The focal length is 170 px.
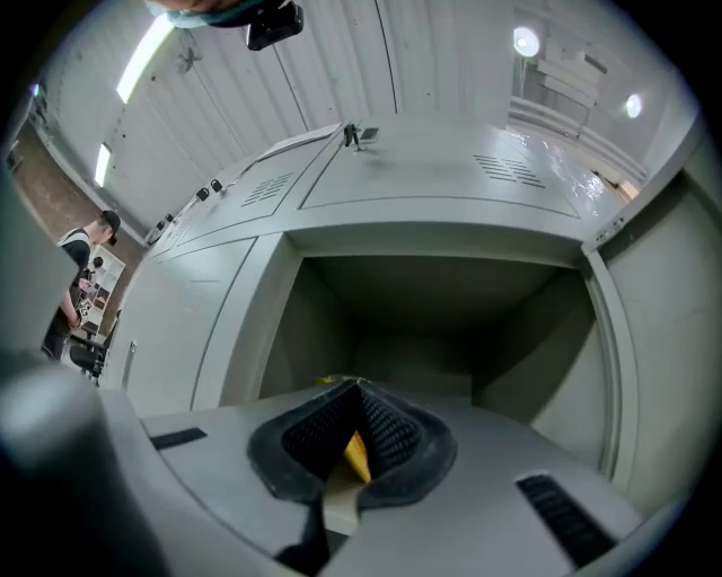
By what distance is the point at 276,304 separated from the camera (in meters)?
0.117

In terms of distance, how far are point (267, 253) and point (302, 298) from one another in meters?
0.091

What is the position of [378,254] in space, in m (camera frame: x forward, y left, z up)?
(0.122, -0.013, 0.027)

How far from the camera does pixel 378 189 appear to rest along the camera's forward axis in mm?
127

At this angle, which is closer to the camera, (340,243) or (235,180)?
(340,243)

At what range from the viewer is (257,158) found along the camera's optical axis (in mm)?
298

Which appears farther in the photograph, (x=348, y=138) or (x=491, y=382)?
(x=491, y=382)

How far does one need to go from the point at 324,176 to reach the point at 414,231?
4.89 inches

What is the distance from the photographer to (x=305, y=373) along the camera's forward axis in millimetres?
208

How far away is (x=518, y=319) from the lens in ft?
0.704

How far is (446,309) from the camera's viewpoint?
0.824 feet

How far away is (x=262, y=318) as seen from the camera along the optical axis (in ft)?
0.347

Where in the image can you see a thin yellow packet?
(352, 453)

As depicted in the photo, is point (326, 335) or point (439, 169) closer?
point (439, 169)

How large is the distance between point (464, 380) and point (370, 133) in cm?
54.8

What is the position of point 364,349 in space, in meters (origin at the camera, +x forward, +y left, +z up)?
(0.444, -0.011, -0.158)

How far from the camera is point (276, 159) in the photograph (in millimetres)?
252

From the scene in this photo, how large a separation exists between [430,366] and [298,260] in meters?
0.405
